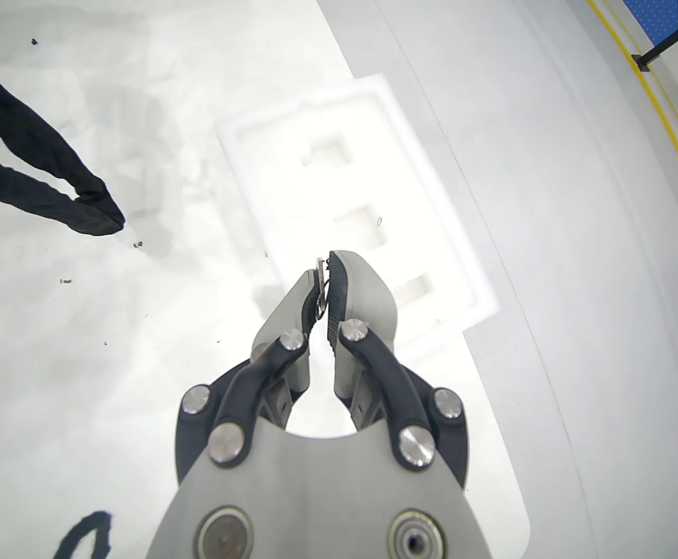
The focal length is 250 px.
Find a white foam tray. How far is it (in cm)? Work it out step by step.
Location: (332, 168)
Endpoints: (299, 96), (419, 357)
Apparent size = √((419 − 299)² + (357 − 96)²) = 287 px
Physical size ≈ 31.0 cm
Distance = focal length × physical size / apparent size = 250 × 31.0 / 287 = 27.0 cm
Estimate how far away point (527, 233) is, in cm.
110.0
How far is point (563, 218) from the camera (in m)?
1.150
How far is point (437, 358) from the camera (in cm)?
29.5
